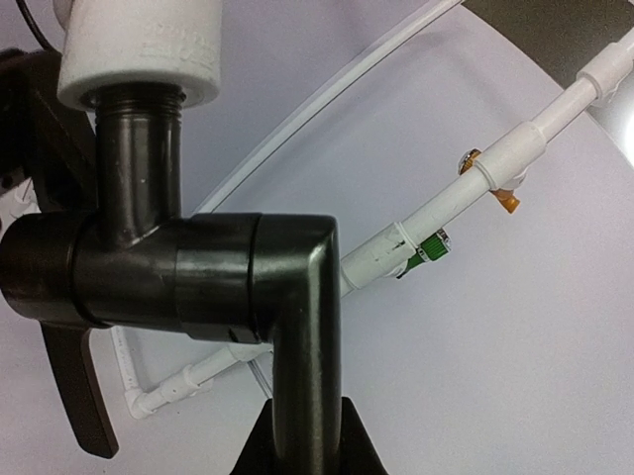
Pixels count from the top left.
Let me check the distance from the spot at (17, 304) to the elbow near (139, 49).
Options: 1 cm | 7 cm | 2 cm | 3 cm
7 cm
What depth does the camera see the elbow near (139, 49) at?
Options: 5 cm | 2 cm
5 cm
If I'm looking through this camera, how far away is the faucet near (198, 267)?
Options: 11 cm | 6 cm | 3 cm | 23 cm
6 cm
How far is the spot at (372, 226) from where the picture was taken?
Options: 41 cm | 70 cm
70 cm
